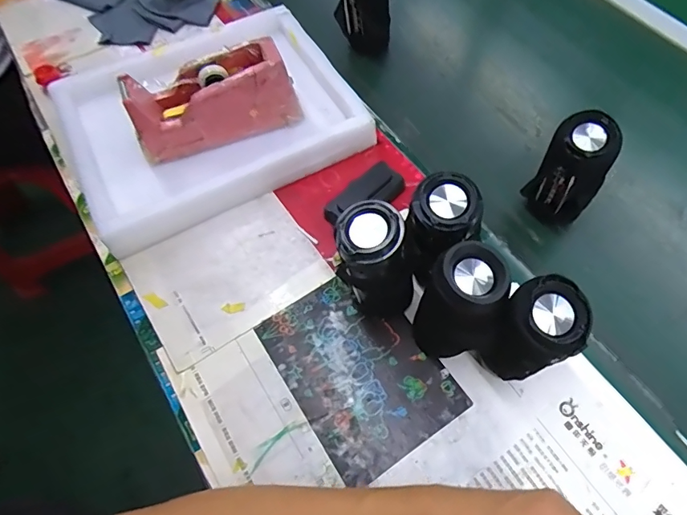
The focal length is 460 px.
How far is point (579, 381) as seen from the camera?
0.45 meters

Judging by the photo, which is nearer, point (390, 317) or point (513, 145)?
point (390, 317)

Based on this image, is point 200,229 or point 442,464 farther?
point 200,229

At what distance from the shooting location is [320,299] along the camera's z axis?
525 millimetres

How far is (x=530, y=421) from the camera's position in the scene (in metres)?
0.44

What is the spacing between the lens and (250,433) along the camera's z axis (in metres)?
0.46

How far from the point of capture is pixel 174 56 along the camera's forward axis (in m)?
0.69

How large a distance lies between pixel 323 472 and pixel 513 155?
0.48 m

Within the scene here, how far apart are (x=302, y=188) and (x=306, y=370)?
9.46 inches

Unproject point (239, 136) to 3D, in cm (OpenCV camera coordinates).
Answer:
(-13.4, -15.8, 61.9)

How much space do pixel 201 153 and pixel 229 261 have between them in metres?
0.16

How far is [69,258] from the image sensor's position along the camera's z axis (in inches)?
58.14

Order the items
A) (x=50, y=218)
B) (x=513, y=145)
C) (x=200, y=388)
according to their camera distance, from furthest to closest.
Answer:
(x=50, y=218) → (x=513, y=145) → (x=200, y=388)

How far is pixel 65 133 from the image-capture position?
2.389 ft

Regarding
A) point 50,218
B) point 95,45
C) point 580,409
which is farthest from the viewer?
point 50,218

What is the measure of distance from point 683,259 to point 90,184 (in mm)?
747

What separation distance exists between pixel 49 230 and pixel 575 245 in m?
1.39

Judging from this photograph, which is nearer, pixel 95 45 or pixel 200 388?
pixel 200 388

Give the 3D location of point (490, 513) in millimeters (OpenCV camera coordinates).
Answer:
(101, 176, 308)

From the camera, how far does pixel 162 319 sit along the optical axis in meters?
0.53

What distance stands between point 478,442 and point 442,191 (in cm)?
24.5

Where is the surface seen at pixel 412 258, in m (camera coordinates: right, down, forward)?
(0.064, 0.001, 0.426)

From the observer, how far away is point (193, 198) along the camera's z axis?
56.2 centimetres
